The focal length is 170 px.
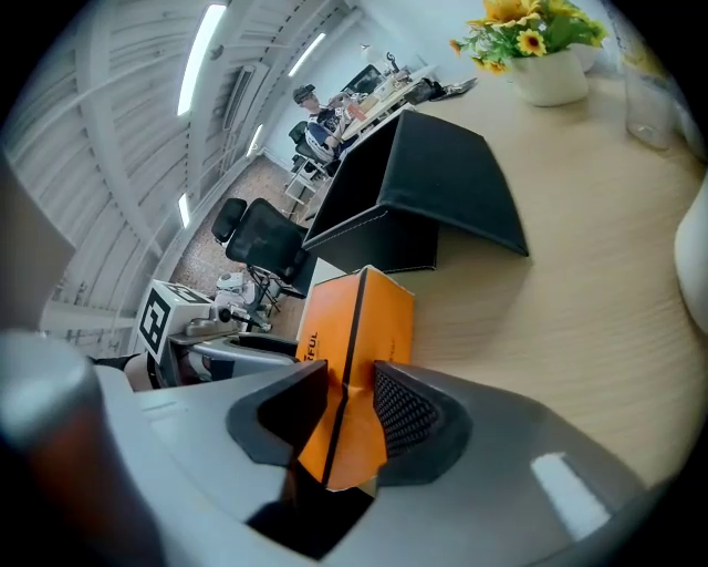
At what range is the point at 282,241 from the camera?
1220 millimetres

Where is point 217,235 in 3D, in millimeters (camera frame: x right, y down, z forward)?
(-1001, -322, 1002)

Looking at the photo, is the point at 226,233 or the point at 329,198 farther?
the point at 226,233

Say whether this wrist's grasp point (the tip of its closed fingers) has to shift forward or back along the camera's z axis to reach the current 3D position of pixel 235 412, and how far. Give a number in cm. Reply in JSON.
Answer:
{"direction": "back", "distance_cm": 6.6}

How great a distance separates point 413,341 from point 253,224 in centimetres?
134.1

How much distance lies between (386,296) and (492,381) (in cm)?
10.2

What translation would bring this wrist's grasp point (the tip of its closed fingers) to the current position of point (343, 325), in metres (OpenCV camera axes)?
(-0.001, -0.019, 0.014)

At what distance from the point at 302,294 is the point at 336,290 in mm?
1056

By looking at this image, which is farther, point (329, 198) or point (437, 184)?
point (329, 198)

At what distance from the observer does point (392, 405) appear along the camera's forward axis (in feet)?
0.26

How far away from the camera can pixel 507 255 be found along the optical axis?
0.360 feet

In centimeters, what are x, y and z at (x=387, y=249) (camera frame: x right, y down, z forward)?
(3.2, -2.8, 15.3)

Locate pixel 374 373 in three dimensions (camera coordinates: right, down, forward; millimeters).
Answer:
(15, 69, 111)

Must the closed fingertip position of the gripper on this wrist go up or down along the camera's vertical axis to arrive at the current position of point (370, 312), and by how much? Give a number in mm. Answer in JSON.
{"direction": "up", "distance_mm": 28}

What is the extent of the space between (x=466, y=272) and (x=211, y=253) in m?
5.13

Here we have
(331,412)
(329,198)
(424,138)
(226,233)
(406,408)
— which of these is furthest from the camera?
(226,233)

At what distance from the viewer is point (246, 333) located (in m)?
0.18

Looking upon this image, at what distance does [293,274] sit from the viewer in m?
1.31

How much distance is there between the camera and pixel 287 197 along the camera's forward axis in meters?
4.81

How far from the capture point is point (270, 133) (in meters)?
3.62

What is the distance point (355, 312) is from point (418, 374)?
0.195 ft

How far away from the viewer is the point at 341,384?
10.6cm

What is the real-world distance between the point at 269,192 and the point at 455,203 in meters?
5.81

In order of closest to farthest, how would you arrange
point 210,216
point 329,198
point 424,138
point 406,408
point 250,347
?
point 406,408 < point 424,138 < point 250,347 < point 329,198 < point 210,216

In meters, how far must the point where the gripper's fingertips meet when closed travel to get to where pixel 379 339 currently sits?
0.03

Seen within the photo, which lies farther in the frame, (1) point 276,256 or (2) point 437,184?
(1) point 276,256

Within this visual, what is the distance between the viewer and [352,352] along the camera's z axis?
0.357 ft
